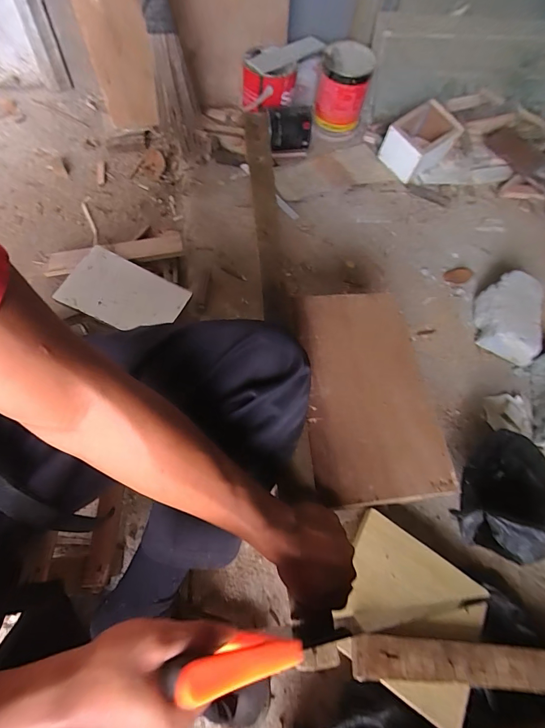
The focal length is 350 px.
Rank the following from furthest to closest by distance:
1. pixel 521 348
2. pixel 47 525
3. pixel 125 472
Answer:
pixel 521 348 → pixel 47 525 → pixel 125 472

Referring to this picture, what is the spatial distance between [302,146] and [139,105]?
0.475 m

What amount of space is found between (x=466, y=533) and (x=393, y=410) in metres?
0.242

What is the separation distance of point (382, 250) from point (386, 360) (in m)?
0.500

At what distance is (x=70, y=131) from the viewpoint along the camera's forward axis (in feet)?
3.515

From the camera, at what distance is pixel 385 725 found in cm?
47.5

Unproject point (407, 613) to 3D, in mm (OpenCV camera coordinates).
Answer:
(201, 372, 522)

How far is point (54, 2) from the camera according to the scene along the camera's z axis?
36.23 inches

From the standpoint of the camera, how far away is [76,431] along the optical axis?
0.779 feet

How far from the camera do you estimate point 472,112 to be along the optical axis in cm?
117.5

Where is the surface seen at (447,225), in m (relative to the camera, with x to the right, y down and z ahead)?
(0.480, -0.380, 0.999)

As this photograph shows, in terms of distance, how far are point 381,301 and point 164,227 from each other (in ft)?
2.103

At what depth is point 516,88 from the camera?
1183 millimetres

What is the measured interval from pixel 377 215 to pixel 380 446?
735 millimetres

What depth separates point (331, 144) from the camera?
109.5cm

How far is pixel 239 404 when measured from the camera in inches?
13.81

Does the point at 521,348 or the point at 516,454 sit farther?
the point at 521,348

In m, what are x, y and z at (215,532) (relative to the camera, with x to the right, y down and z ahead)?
(-0.073, 0.214, 0.438)

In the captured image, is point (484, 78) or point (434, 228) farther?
point (484, 78)

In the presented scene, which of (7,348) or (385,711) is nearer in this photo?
(7,348)

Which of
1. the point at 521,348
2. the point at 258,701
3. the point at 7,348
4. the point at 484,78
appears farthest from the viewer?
the point at 484,78

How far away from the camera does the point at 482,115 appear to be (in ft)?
3.862

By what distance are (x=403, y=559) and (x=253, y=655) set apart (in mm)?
400
